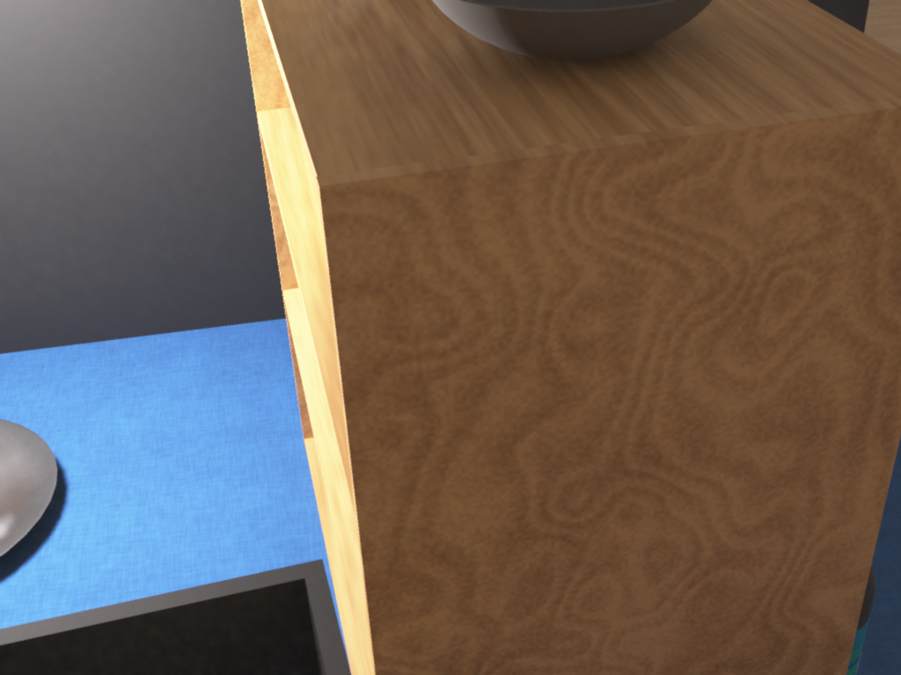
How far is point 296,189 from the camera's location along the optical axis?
77.8cm

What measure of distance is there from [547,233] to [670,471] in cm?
14.2

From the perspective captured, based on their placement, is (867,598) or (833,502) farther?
(867,598)

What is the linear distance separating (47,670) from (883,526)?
0.68m

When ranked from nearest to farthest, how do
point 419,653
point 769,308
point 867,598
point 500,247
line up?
point 500,247 → point 769,308 → point 419,653 → point 867,598

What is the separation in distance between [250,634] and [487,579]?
0.26 meters

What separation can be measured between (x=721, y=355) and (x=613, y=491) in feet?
0.26

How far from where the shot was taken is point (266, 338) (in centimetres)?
125.1

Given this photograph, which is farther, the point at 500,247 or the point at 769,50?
the point at 769,50

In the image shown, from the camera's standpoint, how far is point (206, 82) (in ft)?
3.68

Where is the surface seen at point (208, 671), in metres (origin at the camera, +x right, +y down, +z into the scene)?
(-0.156, 0.216, 0.726)

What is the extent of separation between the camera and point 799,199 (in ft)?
1.45

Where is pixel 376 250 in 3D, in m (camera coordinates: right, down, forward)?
(-0.027, -0.032, 0.411)

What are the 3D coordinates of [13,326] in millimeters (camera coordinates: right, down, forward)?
(-478, -12, 1232)

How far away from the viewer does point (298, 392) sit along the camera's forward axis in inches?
41.49

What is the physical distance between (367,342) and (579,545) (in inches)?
6.14

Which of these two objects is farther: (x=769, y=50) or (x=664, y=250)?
(x=769, y=50)

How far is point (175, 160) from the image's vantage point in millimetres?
1161

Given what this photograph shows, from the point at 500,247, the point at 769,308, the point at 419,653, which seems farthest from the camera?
the point at 419,653

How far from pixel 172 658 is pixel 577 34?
1.554 feet

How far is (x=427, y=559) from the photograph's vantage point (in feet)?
1.64

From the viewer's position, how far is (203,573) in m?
0.95

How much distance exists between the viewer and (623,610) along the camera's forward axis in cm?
54.8
